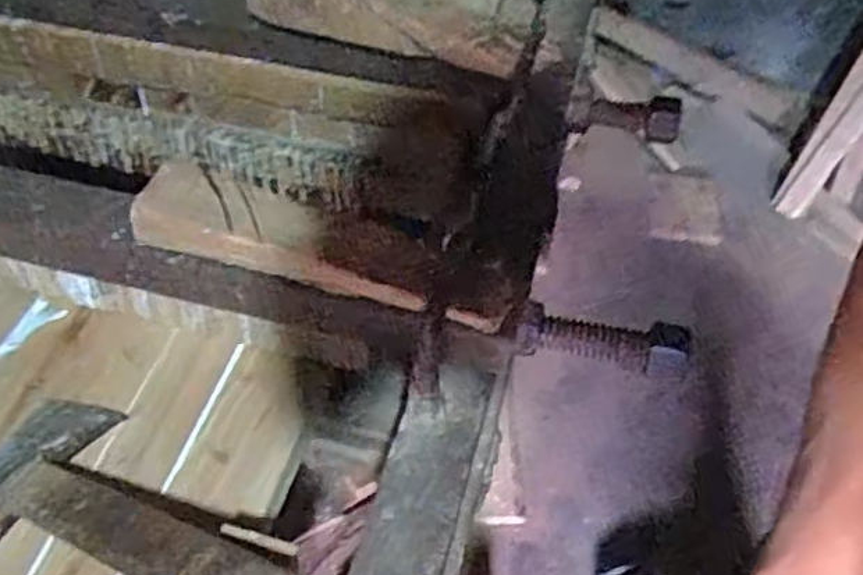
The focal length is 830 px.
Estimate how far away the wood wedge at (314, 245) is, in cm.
55.0
